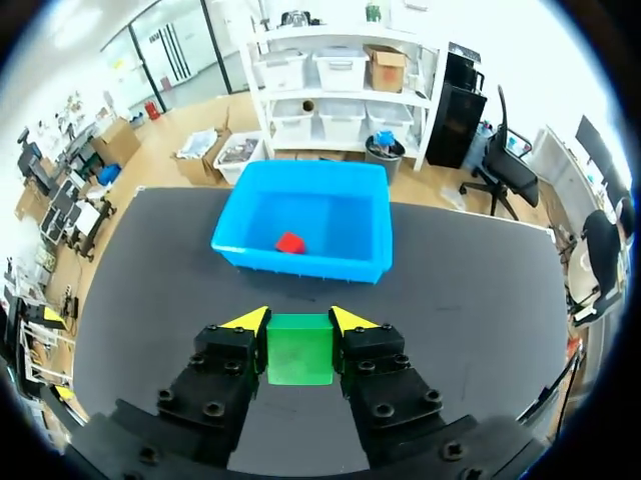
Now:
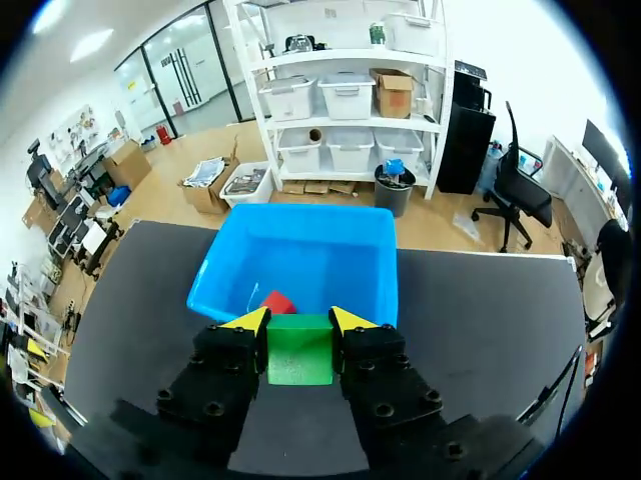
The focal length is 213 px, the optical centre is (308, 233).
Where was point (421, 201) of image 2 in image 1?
[410, 172]
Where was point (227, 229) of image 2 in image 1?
[241, 184]
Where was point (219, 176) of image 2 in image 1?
[213, 147]
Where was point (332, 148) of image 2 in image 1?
[323, 118]
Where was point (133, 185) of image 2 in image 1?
[123, 162]
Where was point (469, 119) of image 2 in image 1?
[460, 98]
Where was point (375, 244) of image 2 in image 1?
[370, 196]
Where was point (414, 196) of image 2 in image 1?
[403, 167]
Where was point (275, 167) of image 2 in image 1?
[268, 137]
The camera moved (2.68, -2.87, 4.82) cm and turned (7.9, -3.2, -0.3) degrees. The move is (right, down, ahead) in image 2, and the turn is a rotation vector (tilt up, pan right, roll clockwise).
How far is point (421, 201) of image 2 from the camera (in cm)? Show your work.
Match in image 1: (410, 172)
Lens distortion: too large to triangulate
Depth by eye: about 133.1 cm
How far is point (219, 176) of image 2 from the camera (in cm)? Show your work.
Match in image 1: (213, 147)
Lens distortion: too large to triangulate
Depth by eye: about 140.2 cm
